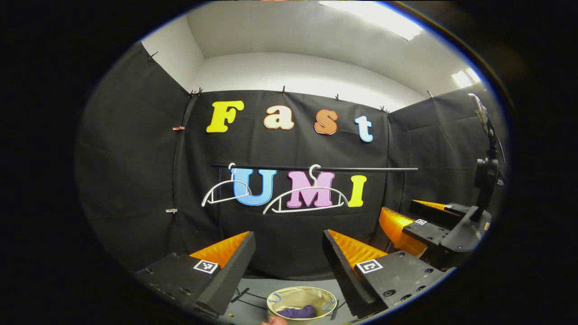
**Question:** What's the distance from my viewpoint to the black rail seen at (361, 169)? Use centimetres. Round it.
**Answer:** It's about 49 centimetres away.

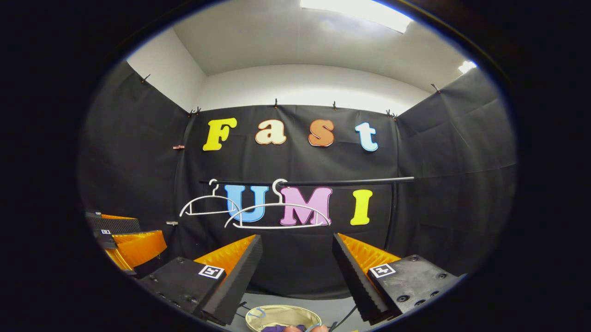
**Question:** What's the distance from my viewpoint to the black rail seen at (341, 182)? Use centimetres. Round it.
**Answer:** It's about 41 centimetres away.

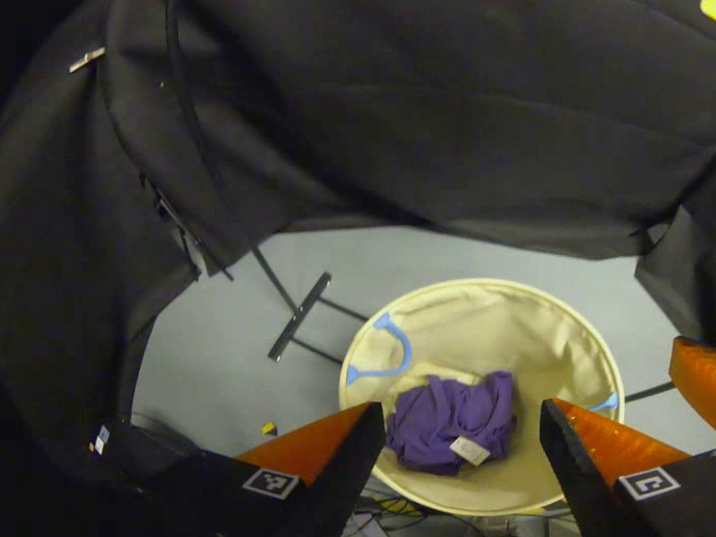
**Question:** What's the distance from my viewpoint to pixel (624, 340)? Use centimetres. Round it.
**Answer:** It's about 72 centimetres away.

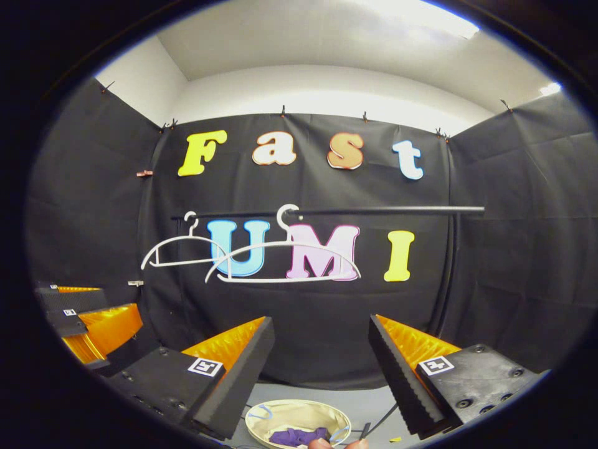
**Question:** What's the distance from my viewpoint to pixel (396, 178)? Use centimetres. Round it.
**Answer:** It's about 96 centimetres away.

